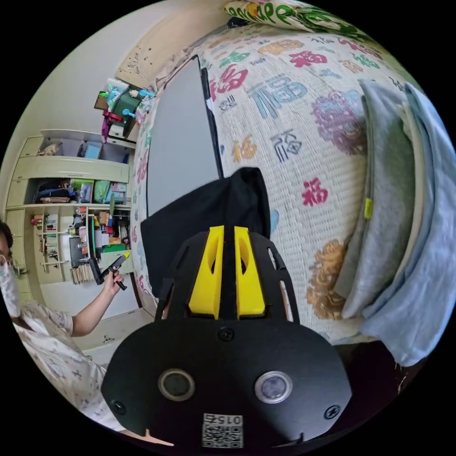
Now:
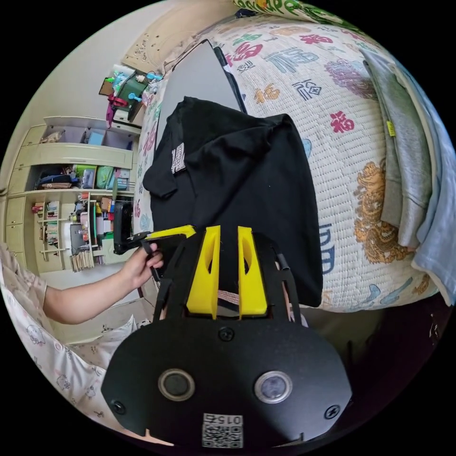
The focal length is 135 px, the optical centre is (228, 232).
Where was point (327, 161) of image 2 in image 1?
[289, 236]
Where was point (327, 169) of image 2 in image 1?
[288, 244]
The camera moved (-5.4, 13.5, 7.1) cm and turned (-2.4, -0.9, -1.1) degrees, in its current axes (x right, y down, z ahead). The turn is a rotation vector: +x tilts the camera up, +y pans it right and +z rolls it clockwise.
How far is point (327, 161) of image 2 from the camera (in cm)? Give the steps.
Same point in image 1: (289, 236)
Lens distortion: too large to triangulate
Depth by eye ≈ 19.5 cm
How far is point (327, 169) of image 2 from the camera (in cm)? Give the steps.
Same point in image 1: (288, 244)
Lens distortion: too large to triangulate
Depth by eye ≈ 19.9 cm
